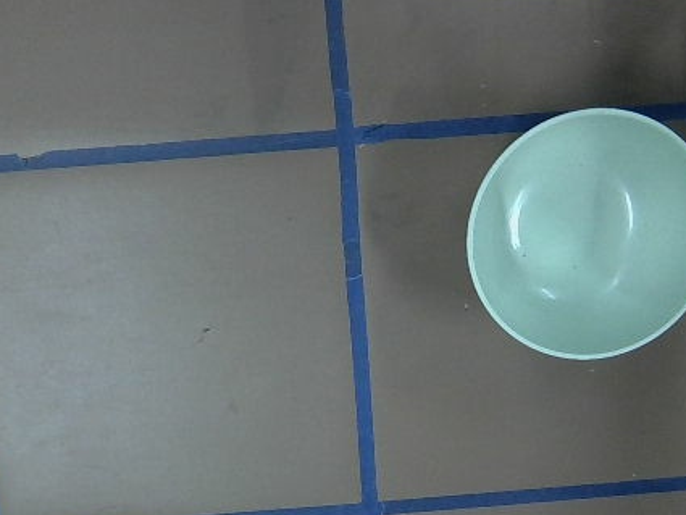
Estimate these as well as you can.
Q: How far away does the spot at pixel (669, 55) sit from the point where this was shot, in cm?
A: 44.4cm.
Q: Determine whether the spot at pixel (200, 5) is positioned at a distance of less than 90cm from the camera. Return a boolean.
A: True
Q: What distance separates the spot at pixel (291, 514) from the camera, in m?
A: 0.484m.
